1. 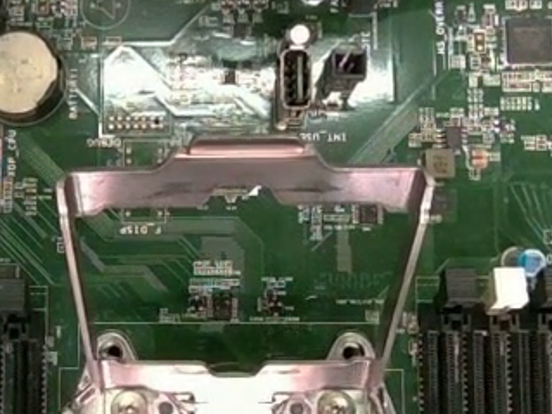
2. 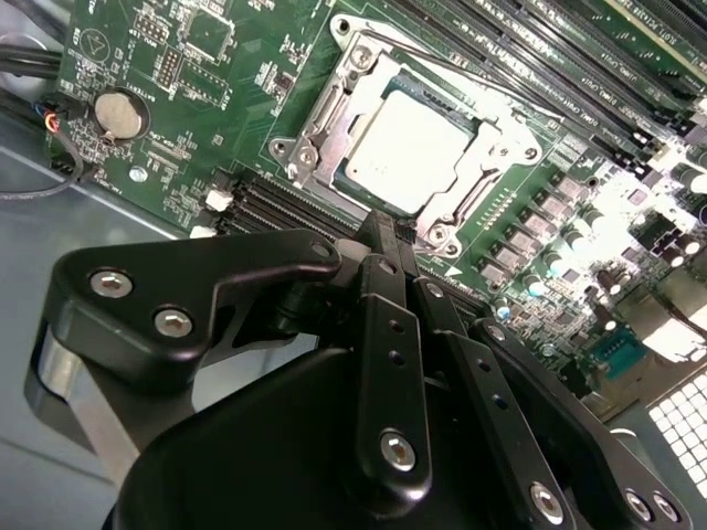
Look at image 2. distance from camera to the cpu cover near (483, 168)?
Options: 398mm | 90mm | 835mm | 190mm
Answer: 190mm
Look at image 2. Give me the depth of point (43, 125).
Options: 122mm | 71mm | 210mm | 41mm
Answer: 210mm
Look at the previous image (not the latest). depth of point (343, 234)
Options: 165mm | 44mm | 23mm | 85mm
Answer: 165mm
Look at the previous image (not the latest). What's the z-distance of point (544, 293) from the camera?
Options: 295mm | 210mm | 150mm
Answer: 150mm
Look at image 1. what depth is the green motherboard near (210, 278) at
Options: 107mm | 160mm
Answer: 160mm
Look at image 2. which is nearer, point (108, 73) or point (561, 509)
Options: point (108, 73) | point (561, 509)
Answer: point (561, 509)
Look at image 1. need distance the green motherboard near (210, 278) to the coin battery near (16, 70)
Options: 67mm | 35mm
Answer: 67mm
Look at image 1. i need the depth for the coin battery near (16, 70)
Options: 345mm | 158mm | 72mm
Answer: 158mm
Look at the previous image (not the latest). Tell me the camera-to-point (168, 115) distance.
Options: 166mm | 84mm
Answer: 166mm
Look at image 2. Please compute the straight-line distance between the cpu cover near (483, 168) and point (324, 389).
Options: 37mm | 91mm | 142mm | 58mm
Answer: 142mm
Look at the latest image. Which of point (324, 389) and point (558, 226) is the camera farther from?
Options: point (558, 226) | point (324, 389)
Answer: point (558, 226)
